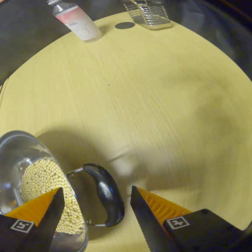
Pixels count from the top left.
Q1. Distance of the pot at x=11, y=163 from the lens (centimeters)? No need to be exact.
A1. About 20cm.

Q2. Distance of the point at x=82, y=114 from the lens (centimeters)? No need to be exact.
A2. About 22cm.

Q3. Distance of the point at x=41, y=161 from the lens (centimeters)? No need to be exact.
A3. About 21cm.

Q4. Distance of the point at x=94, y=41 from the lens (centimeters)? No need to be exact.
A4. About 27cm.

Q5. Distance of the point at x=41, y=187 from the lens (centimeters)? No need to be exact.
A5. About 20cm.

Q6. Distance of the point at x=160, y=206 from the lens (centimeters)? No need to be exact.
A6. About 10cm.

